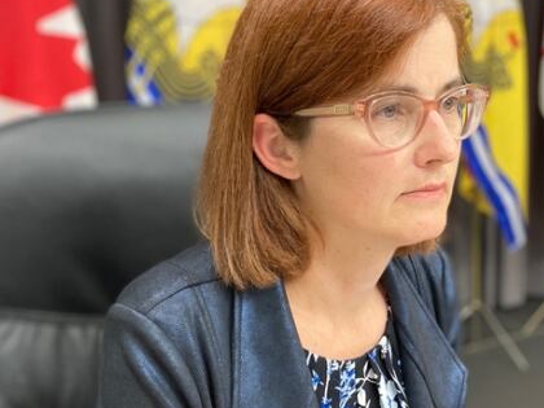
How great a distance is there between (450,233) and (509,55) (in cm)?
81

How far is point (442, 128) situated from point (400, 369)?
1.23ft

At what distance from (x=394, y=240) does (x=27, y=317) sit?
516 mm

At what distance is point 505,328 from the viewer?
346 centimetres

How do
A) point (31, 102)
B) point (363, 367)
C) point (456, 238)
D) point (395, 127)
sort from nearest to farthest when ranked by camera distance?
point (395, 127)
point (363, 367)
point (31, 102)
point (456, 238)

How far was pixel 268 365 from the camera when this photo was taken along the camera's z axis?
0.93 metres

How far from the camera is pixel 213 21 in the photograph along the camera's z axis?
2374mm

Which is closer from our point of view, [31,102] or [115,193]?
[115,193]

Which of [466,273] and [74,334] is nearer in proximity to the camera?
[74,334]

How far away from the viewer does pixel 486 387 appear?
294cm

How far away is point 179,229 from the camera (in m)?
1.15

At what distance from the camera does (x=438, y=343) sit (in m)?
1.11

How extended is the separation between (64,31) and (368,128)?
155 cm

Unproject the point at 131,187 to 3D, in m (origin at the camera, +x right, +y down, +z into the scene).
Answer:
(-0.19, -0.02, 1.11)

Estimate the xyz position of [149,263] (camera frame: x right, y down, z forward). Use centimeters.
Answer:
(-17, 8, 115)

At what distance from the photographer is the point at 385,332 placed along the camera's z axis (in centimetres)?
108

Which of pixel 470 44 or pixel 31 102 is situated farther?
pixel 31 102

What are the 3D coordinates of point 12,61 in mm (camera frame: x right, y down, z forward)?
(-679, -374, 2174)

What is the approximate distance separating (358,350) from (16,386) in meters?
0.46

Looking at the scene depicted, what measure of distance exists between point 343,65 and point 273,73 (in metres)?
0.08

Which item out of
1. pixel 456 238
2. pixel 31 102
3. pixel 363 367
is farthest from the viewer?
pixel 456 238

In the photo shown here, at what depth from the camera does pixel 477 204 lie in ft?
10.2

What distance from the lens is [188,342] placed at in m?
0.89
